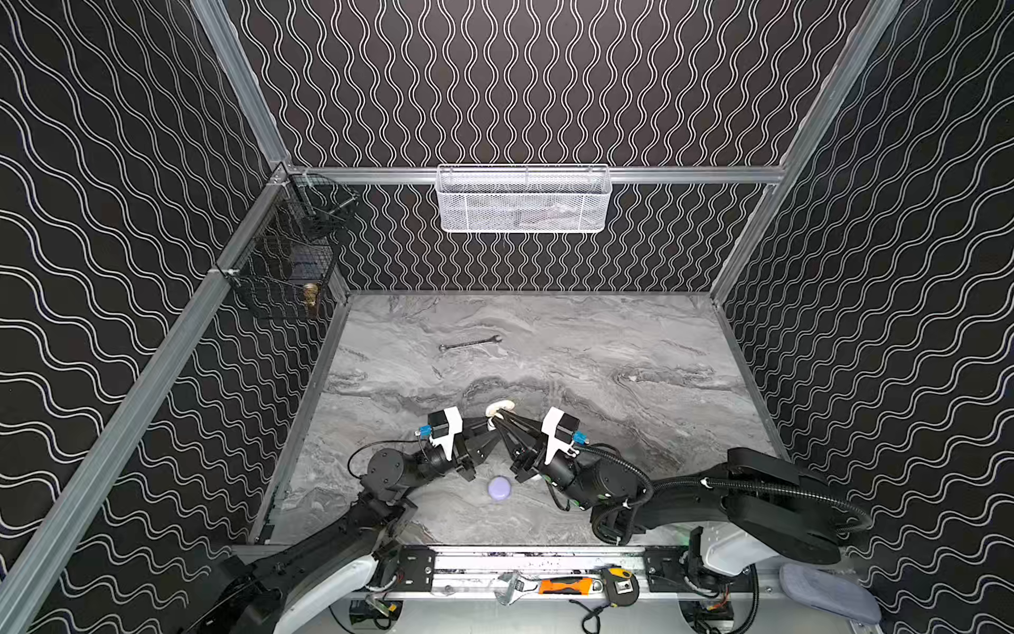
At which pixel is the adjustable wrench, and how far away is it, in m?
(505, 586), 0.737 m
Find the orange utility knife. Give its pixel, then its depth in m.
(585, 586), 0.734 m
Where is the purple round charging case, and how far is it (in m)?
(499, 488), 0.845 m
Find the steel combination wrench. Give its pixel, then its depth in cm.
(493, 337), 111.8 cm
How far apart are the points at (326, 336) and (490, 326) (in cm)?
50.0
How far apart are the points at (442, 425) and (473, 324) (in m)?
0.595
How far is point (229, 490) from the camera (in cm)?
76.7
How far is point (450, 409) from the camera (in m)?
0.604
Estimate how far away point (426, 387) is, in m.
1.026
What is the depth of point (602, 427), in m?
0.963
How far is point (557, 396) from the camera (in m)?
1.010
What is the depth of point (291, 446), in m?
0.972
